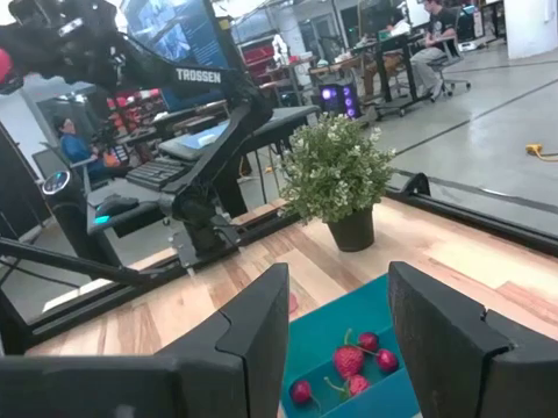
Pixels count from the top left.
How much distance separates the camera from the point at [141, 264]? Use cm. No need to be exact.
87 cm
In terms of depth, which comes first from the camera: the point at [152, 67] or the point at [358, 203]?
The point at [358, 203]
So how far is the point at [369, 144] from the point at [141, 264]? Use cm. No need to be exact.
59 cm
Taking the point at [359, 279] as the reference, how far behind it is the point at [544, 124] in depth? Use cm. No need to be exact.
267 cm
What's the camera depth reading for the point at [369, 144]? Use cm. No need to be exact.
55 cm
I'd like the distance from the camera to the point at [209, 78]. Use cm. No need to be exact.
73 cm
